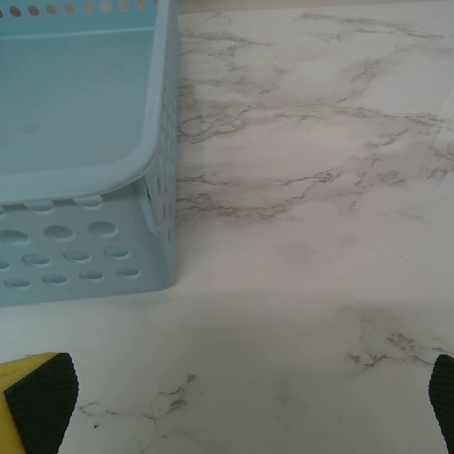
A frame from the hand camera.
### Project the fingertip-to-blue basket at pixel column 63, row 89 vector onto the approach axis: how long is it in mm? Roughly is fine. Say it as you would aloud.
Two hundred fourteen millimetres.

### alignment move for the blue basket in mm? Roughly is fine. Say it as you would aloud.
Left by one hundred thirty-seven millimetres; up by forty-seven millimetres.

